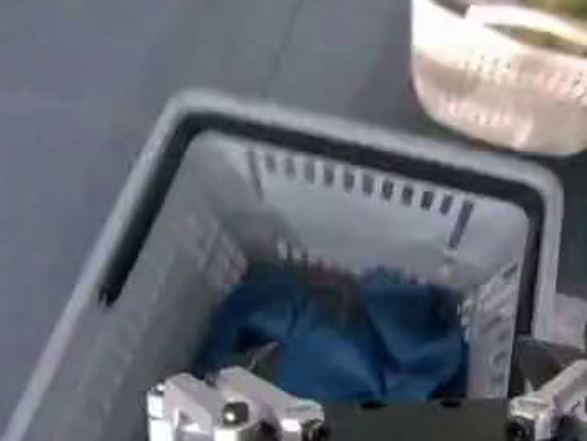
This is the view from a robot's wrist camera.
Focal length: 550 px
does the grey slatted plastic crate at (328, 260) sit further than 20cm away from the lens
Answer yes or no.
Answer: yes
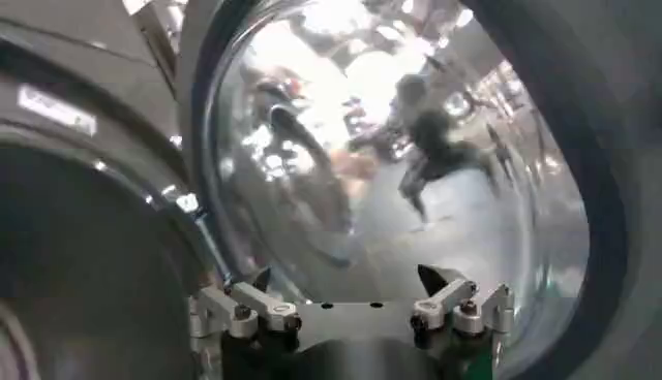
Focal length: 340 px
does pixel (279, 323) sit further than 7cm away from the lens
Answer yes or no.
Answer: yes
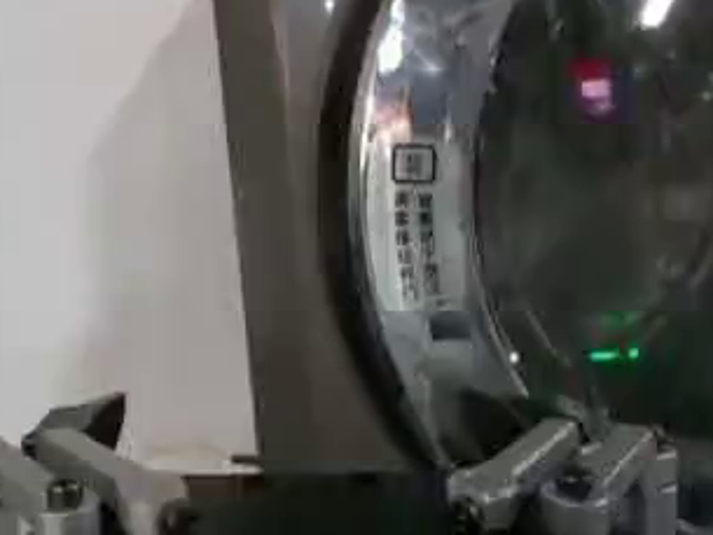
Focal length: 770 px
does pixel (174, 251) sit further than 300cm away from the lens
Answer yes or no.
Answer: no
